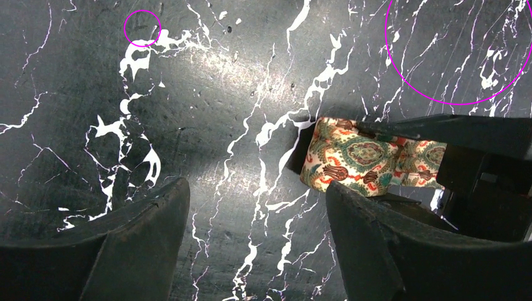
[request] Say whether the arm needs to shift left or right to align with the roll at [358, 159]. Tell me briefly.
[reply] With respect to the fingers, the roll at [358, 159] is located on the right.
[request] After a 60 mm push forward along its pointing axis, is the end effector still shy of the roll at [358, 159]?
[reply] no
